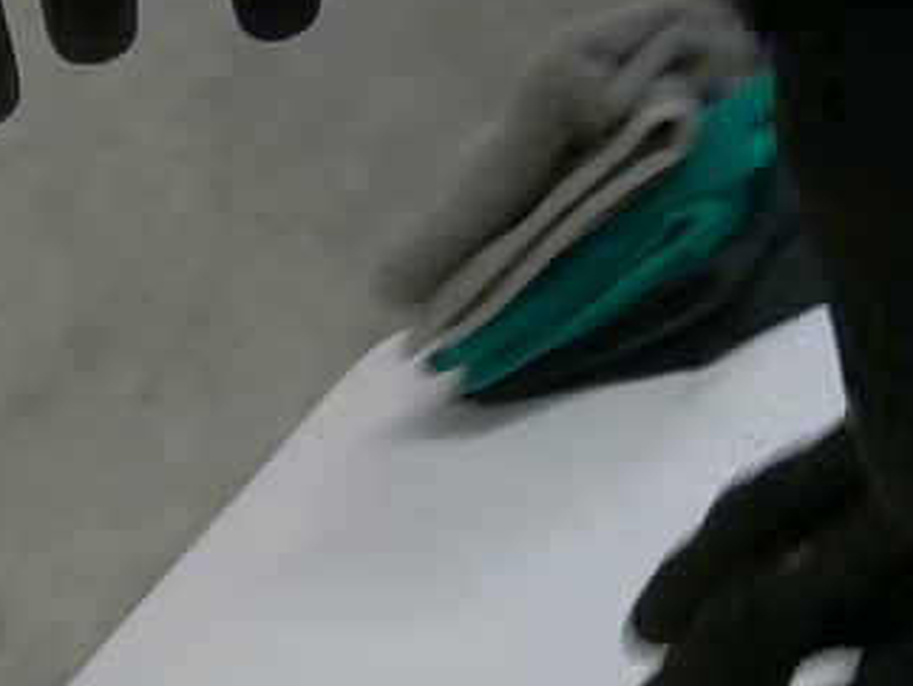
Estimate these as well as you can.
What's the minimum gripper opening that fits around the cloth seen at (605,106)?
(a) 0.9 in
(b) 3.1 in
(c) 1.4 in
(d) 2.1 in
(b)
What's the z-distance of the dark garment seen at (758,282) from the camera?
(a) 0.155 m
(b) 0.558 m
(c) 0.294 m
(b)
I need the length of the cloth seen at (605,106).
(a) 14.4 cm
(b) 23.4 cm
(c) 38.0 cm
(b)
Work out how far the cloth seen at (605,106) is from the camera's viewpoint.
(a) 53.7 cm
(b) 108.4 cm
(a)
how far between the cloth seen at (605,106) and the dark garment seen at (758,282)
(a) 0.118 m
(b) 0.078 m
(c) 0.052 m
(a)
